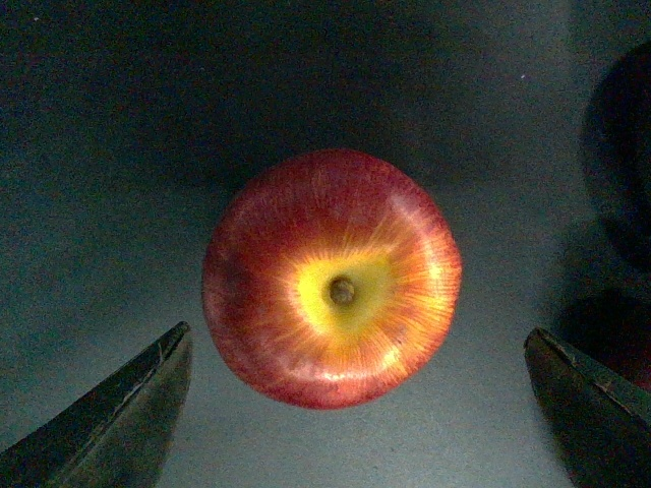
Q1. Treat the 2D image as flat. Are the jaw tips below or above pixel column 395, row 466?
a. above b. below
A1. a

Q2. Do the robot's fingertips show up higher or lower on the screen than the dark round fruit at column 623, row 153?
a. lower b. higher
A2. a

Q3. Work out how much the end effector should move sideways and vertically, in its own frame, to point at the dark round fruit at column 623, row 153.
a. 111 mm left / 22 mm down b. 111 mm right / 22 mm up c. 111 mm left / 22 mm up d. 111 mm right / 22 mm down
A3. b

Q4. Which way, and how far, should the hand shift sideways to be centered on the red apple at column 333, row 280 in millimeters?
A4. 6 mm left

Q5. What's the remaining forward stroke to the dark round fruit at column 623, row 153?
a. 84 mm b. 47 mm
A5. a

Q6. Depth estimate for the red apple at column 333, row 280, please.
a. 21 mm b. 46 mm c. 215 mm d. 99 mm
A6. d

